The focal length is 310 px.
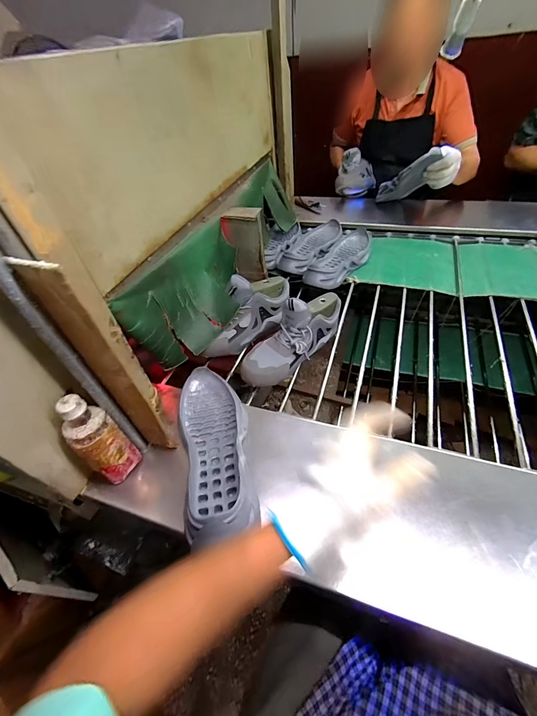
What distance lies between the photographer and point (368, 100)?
112.6cm

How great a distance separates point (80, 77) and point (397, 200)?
104.8 centimetres

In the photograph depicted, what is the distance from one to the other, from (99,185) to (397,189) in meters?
0.966

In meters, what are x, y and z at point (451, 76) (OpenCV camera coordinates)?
(0.617, -0.949, 1.037)

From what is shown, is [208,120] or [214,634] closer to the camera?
[214,634]

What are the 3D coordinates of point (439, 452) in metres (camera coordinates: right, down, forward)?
(0.282, 0.157, 0.508)

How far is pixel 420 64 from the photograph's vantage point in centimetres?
101.1

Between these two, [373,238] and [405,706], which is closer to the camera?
[405,706]

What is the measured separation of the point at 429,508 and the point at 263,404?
546mm

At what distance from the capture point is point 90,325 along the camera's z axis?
0.339 meters

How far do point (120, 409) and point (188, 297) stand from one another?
0.300 meters

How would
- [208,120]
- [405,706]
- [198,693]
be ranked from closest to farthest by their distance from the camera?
1. [405,706]
2. [208,120]
3. [198,693]

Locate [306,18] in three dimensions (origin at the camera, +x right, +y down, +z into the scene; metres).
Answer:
(0.130, -1.151, 1.041)

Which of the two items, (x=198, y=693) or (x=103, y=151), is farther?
(x=198, y=693)

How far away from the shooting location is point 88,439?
436mm

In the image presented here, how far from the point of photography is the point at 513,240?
970mm

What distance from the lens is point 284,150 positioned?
1.045 m

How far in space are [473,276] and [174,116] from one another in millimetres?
836

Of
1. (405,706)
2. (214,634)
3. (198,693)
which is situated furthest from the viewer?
(198,693)

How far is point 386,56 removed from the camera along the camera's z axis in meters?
1.024

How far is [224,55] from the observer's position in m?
0.662

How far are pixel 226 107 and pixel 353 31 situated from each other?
70.3 cm

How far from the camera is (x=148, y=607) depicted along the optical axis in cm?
25.0
